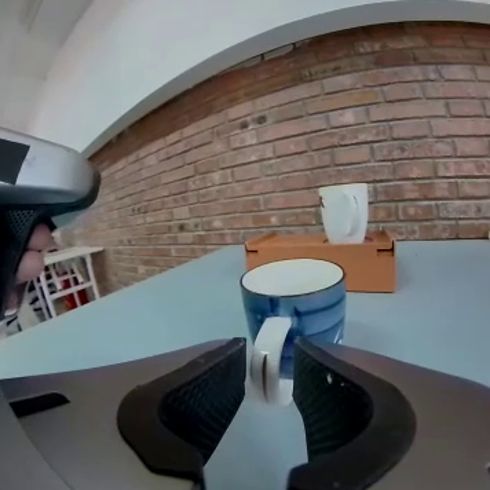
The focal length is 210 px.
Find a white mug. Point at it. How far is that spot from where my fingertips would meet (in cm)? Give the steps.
Where the fingertips would meet: at (246, 336), depth: about 10.7 cm
White mug: at (344, 212), depth: about 28.3 cm
Ahead = object depth - fingertip depth = 28.3 - 10.7 = 17.6 cm
Right of the fingertips: about 12.8 cm
Down from the fingertips: about -9.0 cm
Total distance = sqrt(ahead^2 + right^2 + down^2) = sqrt(17.6^2 + 12.8^2 + (-9.0)^2) = 23.5 cm
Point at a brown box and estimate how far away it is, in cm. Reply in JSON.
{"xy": [370, 266], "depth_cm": 27.0}
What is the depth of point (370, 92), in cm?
49.0
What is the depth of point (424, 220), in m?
0.49
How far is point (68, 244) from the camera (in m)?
1.89
